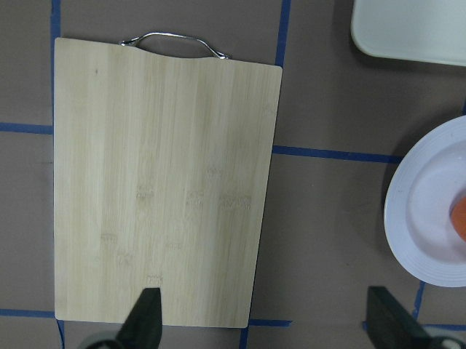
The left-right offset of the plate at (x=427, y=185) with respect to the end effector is 224 mm right.
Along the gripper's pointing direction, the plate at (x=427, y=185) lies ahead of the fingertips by 255 mm.
